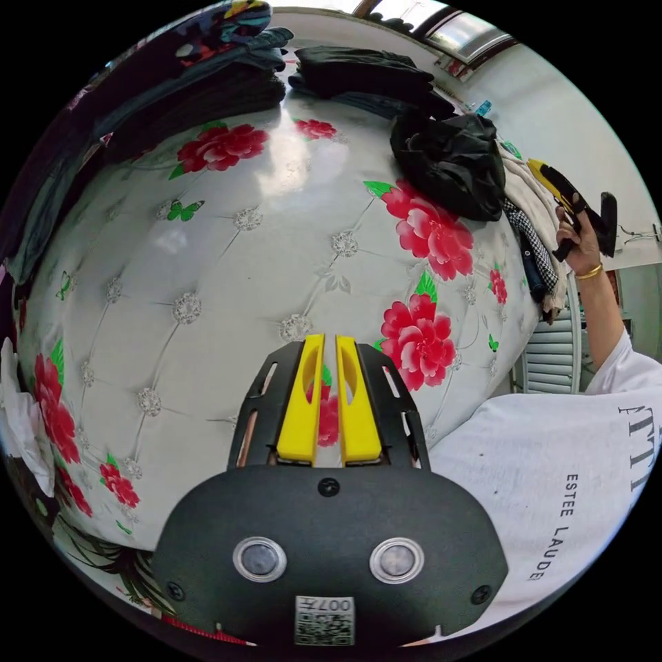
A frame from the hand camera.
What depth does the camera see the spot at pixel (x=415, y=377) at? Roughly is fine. 10 inches or so.
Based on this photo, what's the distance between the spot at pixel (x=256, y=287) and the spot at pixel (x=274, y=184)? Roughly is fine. 6 inches or so.
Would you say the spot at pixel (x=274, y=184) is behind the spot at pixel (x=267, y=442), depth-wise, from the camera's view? yep
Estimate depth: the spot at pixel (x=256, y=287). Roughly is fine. Roughly 8 inches.
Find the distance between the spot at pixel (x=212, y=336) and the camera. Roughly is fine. Depth: 7 inches.
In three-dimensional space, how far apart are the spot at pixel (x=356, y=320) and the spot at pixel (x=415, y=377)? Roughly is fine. Estimated: 5 inches.
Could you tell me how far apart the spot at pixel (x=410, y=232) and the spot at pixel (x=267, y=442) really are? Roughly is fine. About 12 inches.
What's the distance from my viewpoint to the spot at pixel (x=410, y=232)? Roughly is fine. That's 10 inches.
